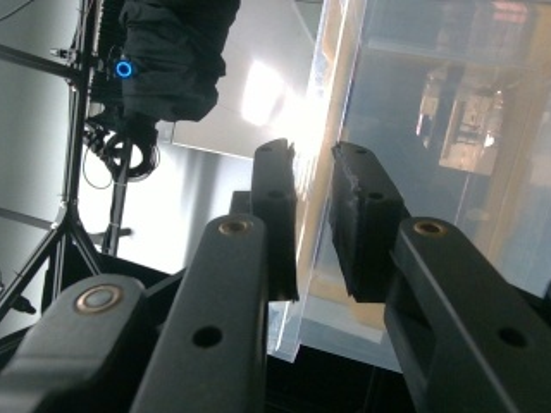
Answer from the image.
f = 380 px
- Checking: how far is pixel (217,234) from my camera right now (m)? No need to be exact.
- 0.08 m
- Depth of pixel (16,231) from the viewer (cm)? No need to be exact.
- 201 cm
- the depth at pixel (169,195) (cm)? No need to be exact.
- 211 cm
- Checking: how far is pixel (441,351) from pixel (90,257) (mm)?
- 1617 mm
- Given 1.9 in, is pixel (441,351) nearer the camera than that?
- no
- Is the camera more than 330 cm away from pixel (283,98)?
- no
